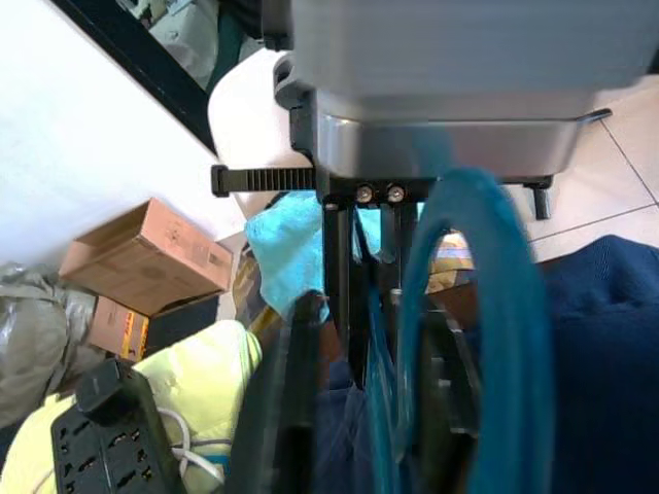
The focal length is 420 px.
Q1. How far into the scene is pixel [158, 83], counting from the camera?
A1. 1.064 meters

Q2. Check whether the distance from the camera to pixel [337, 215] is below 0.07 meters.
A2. no

